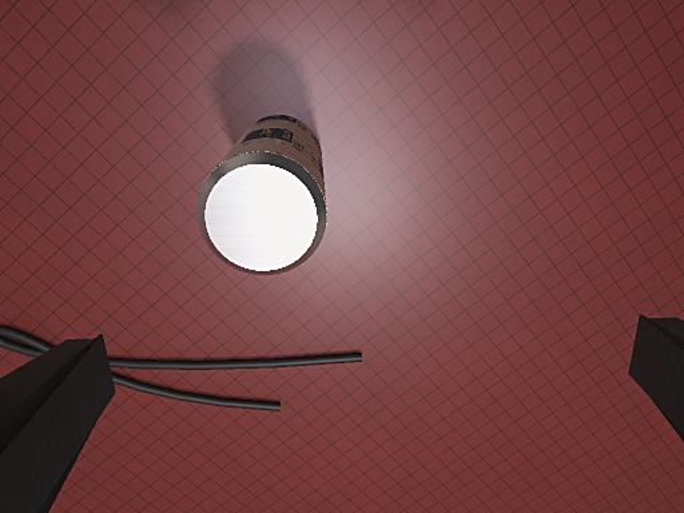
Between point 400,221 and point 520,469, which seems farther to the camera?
point 520,469

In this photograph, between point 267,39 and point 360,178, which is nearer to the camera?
point 267,39

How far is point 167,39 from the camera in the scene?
30.6 cm

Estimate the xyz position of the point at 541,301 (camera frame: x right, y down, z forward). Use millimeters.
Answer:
(147, 33, 384)

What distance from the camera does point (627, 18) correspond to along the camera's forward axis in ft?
1.03

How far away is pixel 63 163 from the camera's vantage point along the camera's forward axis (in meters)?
0.33

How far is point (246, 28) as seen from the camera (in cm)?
30.6

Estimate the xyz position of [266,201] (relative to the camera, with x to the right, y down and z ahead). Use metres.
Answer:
(-0.030, -0.022, 0.208)

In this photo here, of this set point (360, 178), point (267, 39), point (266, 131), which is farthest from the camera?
point (360, 178)

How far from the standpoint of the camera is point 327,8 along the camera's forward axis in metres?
0.30

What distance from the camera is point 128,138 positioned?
12.82 inches

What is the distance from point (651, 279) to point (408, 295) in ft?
0.59

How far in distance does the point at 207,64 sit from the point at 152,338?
0.641ft

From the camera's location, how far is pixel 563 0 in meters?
0.31

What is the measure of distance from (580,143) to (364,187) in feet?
0.47

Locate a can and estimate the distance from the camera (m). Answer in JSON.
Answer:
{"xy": [266, 198], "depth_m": 0.207}

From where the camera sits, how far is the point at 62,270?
356 mm

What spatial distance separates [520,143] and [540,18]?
0.245 feet
